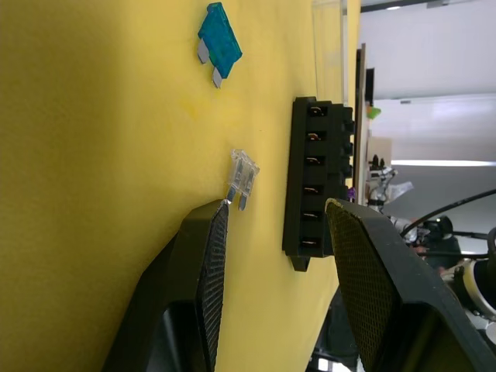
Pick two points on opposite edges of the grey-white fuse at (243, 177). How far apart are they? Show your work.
Actual span ≈ 2.2 cm
Edge pixels: (240, 209), (246, 153)
Span in pixels = √((246 − 240)² + (209 − 153)²) = 56 px
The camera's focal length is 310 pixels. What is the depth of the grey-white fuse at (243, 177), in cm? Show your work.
Depth = focal length × actual span ÷ span in pixels = 310 × 2.2 ÷ 56 = 12.2 cm
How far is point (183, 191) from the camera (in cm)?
8.4
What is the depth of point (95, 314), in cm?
6.0
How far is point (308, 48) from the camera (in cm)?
22.6
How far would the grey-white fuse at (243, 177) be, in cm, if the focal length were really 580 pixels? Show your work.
Depth = focal length × actual span ÷ span in pixels = 580 × 2.2 ÷ 56 = 22.8 cm
